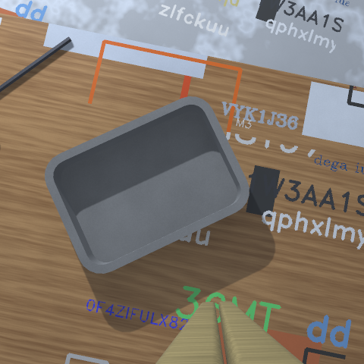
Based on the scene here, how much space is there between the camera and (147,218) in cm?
28.6

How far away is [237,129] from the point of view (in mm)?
295

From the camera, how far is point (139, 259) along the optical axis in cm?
28.7

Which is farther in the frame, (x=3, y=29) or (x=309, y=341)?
(x=3, y=29)

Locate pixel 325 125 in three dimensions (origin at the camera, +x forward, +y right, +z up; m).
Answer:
(0.296, 0.099, 0.039)

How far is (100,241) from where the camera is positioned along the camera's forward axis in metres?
0.285

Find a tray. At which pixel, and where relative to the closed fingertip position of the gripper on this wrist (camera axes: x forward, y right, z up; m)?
(146, 184), offset (0.133, -0.036, 0.043)

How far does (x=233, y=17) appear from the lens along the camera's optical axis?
0.306 m

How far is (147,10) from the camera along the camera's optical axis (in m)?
0.306

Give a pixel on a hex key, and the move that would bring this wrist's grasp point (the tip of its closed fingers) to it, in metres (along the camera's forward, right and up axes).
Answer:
(7, 84), offset (0.140, -0.131, 0.111)

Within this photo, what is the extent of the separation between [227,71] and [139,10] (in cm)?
7.7

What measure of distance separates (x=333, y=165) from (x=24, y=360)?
0.242 metres

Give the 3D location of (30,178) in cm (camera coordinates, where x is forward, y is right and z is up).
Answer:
(29.2, -10.2, 0.2)

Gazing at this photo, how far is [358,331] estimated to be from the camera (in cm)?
28.2

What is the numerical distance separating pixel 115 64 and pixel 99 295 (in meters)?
0.157

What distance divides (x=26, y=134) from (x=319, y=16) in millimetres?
222

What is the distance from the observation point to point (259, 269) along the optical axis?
286 millimetres
